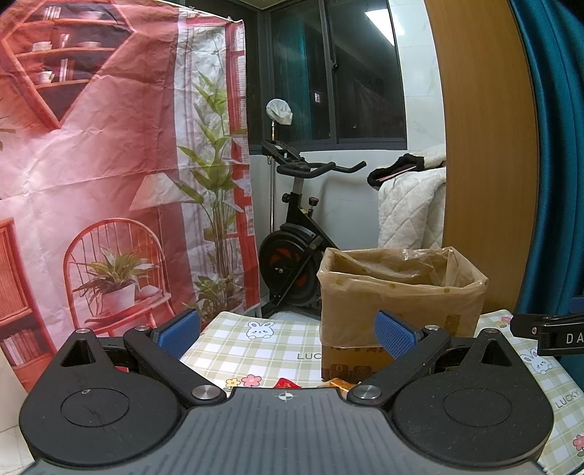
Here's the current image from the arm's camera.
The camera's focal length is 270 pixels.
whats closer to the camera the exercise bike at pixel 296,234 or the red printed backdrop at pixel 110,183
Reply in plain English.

Comparing the exercise bike at pixel 296,234 and the red printed backdrop at pixel 110,183, the smaller distance from the camera belongs to the red printed backdrop.

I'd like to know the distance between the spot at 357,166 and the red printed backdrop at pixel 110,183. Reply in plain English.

A string stretched from the spot at 357,166 to the red printed backdrop at pixel 110,183 would measure 116.5 cm.

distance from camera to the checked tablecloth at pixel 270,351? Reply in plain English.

Measured from the camera, the checked tablecloth at pixel 270,351 is 59.5 cm away.

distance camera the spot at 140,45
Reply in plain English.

Measured from the camera, the spot at 140,45 is 66.2 cm away.

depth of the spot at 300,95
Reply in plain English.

The distance between the lens and the spot at 300,95 is 170.2 cm.

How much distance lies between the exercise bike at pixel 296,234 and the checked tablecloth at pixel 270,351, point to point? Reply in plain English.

distance from the exercise bike at pixel 296,234 to the checked tablecloth at pixel 270,351 is roughly 92.0 cm

